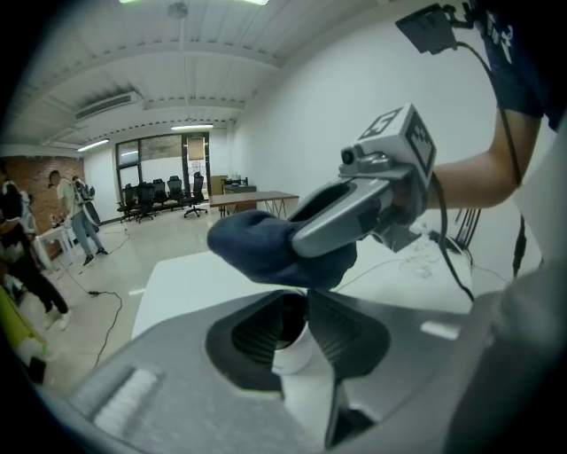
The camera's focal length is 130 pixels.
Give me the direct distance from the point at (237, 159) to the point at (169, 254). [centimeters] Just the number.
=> 313.8
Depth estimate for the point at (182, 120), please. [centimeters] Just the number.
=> 282.9
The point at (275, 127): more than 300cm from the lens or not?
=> no
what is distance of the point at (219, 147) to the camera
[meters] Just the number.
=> 3.976
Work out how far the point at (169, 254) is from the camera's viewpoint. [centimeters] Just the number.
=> 152.8
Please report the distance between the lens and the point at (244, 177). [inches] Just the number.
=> 127.0
